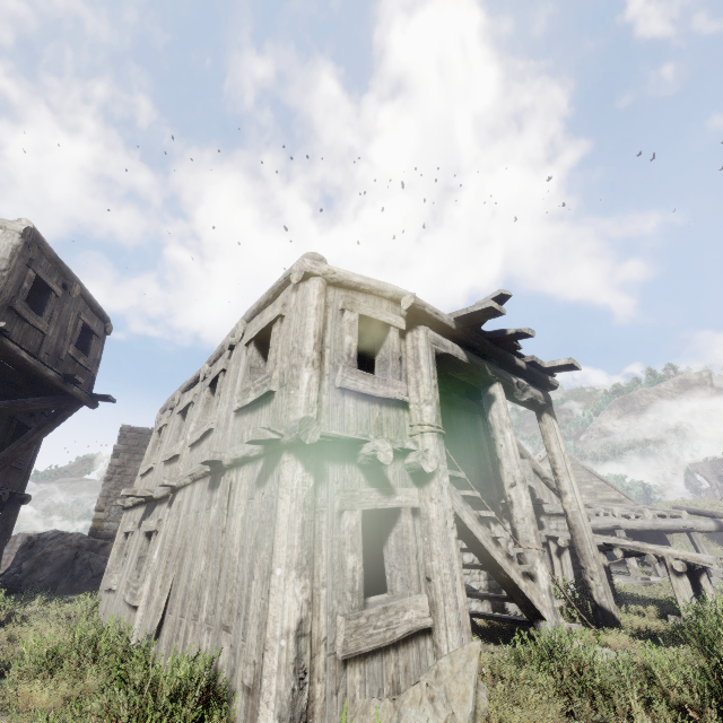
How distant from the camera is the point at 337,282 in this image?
5.60 m

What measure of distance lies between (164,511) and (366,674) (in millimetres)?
5562

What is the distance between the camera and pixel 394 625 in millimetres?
3922

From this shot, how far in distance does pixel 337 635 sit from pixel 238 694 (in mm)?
1018

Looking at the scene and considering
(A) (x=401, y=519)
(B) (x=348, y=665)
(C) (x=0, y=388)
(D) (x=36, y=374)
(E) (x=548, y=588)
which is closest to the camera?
(B) (x=348, y=665)

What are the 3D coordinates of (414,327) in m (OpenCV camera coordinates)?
(0.92, -0.60, 6.33)

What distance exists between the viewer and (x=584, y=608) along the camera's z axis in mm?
7684

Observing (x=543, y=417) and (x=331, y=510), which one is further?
(x=543, y=417)

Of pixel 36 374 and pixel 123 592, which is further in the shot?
pixel 36 374

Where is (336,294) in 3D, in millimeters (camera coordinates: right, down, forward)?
(-392, -1036, 5570)

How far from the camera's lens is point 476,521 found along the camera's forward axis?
540cm

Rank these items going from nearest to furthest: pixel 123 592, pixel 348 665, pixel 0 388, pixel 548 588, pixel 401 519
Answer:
pixel 348 665
pixel 401 519
pixel 548 588
pixel 123 592
pixel 0 388

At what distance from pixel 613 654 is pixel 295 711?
5.40 meters

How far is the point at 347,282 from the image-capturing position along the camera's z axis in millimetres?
5723

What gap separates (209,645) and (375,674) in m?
1.91

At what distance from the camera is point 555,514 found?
11.2 metres

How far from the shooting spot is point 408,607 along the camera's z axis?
4.14 meters

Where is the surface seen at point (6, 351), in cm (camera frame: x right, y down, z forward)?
(-828, -22, 842)

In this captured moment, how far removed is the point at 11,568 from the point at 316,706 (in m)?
17.2

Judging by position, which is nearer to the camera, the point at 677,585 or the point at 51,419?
the point at 677,585

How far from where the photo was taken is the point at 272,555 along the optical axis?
359cm

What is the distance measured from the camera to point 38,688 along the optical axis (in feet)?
13.0

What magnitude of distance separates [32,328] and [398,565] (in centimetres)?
1065
